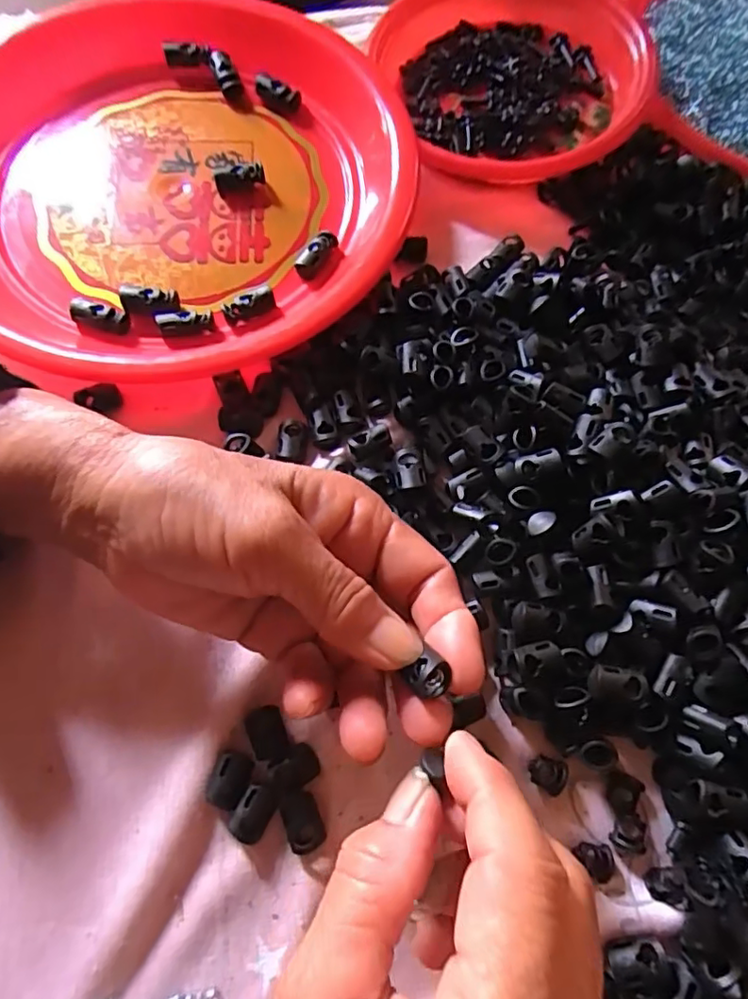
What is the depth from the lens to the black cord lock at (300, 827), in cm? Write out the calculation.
Opposite edges: (291, 791), (312, 853)
True size parallel to the image plane ≈ 2.5 cm
Size in the image = √((312 − 291)² + (853 − 791)²) = 65 px
Focal length ≈ 580 px
Distance from the camera = focal length × true size ÷ size in the image = 580 × 2.5 ÷ 65 = 22.3 cm
